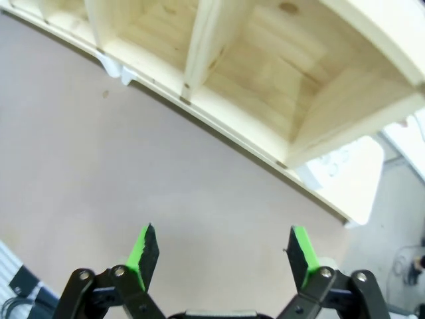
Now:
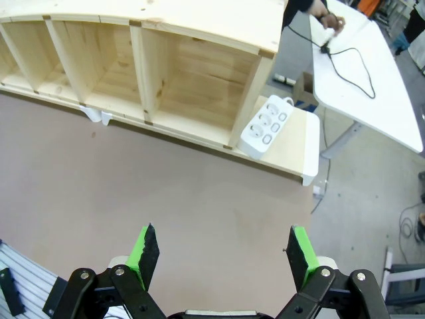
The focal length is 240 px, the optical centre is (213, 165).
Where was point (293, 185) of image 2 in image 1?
[335, 225]
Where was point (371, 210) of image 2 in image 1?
[373, 238]
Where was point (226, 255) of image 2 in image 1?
[239, 294]
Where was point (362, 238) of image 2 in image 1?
[356, 264]
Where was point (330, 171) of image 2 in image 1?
hidden
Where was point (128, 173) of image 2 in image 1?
[141, 160]
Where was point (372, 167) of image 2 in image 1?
[388, 195]
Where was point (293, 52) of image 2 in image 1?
hidden
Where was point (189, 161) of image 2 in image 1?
[225, 164]
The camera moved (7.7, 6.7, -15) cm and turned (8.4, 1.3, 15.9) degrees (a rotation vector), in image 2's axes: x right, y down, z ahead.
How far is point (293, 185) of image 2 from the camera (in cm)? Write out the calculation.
In image 1: (335, 225)
Lens distortion: too large to triangulate
Depth ≈ 59.5 cm
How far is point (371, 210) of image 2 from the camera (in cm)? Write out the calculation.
In image 1: (373, 238)
Lens distortion: too large to triangulate
Depth ≈ 164.9 cm
